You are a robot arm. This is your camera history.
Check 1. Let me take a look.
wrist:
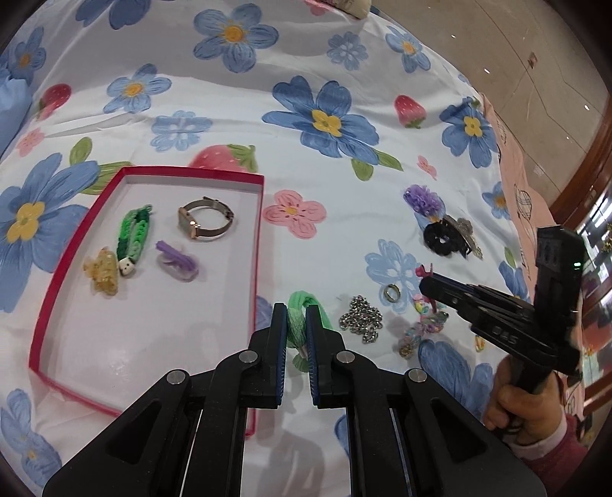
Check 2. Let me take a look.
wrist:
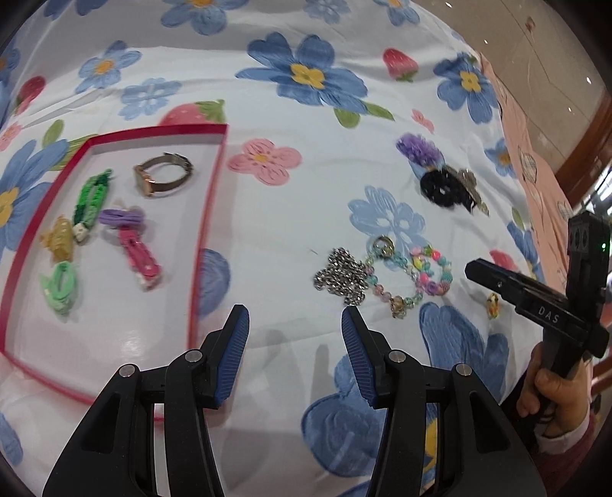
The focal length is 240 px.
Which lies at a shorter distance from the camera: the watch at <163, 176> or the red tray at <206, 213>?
the red tray
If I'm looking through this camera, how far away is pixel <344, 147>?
about 29.1 centimetres
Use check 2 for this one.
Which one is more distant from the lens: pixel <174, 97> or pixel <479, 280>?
pixel <174, 97>
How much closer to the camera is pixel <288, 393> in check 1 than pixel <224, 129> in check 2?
7.7 centimetres
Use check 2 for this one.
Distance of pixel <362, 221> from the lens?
about 23.0 centimetres
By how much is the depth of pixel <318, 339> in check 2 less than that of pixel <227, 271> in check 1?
7.1 centimetres
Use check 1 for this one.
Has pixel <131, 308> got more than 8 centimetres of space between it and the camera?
yes
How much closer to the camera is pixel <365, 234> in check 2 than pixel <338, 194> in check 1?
11.8 centimetres
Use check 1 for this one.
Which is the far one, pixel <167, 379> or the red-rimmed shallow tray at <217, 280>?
the red-rimmed shallow tray at <217, 280>
